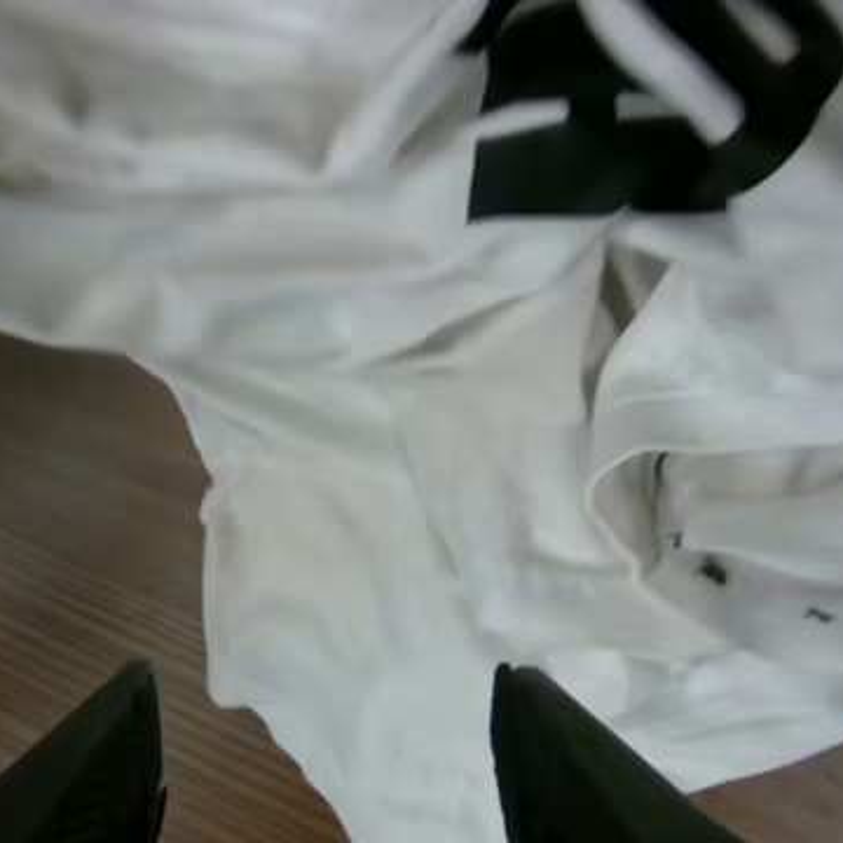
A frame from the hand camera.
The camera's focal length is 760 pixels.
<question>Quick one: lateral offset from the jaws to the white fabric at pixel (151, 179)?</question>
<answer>0.066 m to the left.</answer>
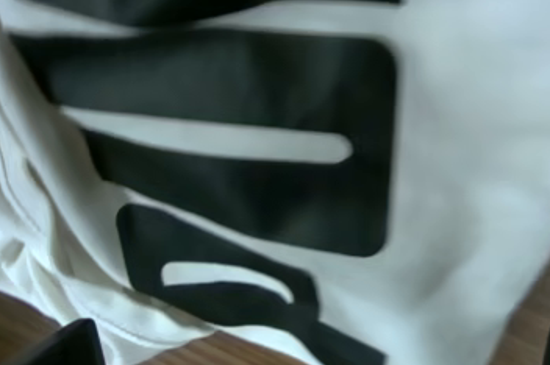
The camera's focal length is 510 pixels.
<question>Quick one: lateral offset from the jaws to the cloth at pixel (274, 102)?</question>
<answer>0.019 m to the left.</answer>
